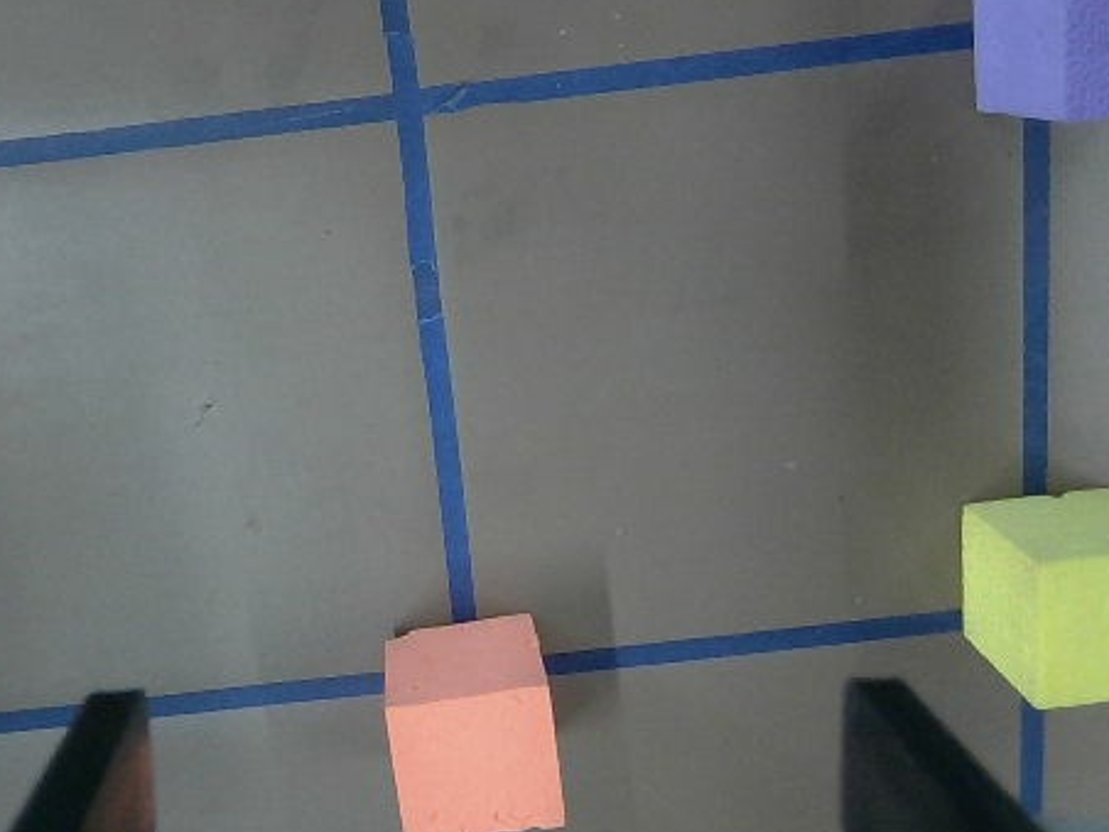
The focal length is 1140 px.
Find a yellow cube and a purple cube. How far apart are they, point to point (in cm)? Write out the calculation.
Yellow cube: at (1073, 580), depth ≈ 40.9 cm
Purple cube: at (1078, 18), depth ≈ 36.5 cm
Gap across the image ≈ 19.3 cm
Depth gap = 40.9 − 36.5 = 4.4 cm
Straight-line distance = √(gap across the image² + depth gap²) = √(19.3² + 4.4²) = 19.8 cm
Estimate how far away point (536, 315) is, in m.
0.450
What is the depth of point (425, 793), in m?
0.428
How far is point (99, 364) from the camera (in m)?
0.454
